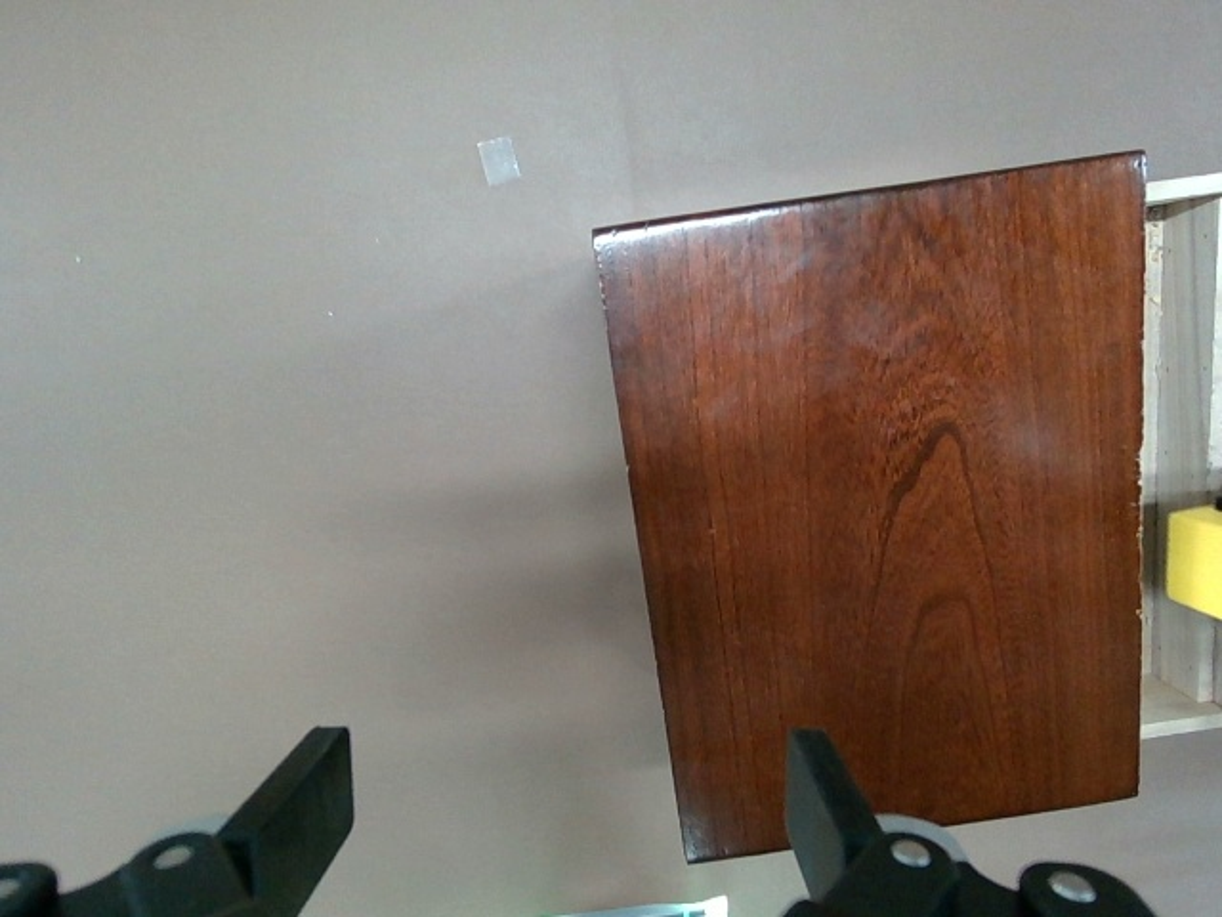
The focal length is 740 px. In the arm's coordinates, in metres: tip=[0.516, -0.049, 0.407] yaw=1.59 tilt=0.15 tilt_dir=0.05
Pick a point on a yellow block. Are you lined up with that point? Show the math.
Yellow block: pixel (1194, 535)
Where the gripper would land: (599, 419)
Offset right in the image: about 0.354 m
Offset up in the image: about -0.052 m
Image right, in the arm's axes = (cos(yaw), sin(yaw)) = (cos(1.59), sin(1.59)) = (-0.019, 1.000)
Image up, in the arm's axes = (-sin(yaw), cos(yaw)) = (-1.000, -0.019)
Move = offset right * image right + offset up * image up = 0.354 * (-0.019, 1.000) + (-0.052) * (-1.000, -0.019) = (0.045, 0.355) m
Goal = tip + move = (0.516, -0.049) + (0.045, 0.355) = (0.561, 0.306) m
Distance to move = sqrt(0.045^2 + 0.355^2) = 0.358 m
Lined up (within 0.02 m)? 0.358 >= 0.02, so no
